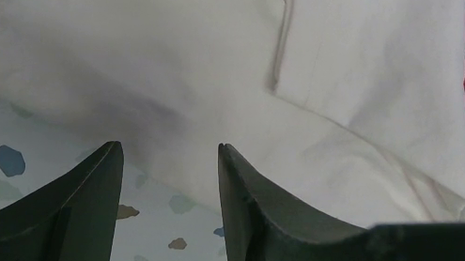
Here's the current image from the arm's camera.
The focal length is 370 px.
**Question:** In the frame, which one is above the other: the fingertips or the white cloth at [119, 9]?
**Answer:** the white cloth at [119, 9]

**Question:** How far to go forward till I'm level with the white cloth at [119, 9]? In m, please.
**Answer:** 0.049

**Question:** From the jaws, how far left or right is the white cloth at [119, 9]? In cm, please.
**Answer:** 2.1 left

